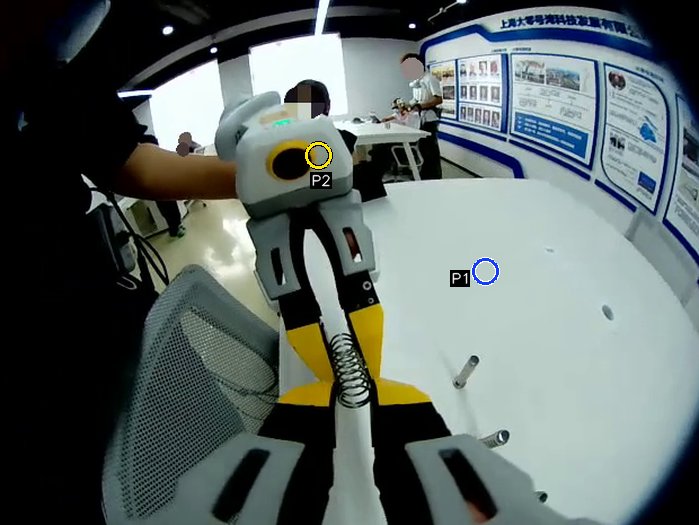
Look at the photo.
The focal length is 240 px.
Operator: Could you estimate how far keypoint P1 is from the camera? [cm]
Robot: 39 centimeters
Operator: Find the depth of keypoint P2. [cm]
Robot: 13 centimeters
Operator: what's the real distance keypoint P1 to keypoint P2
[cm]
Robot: 38 centimeters
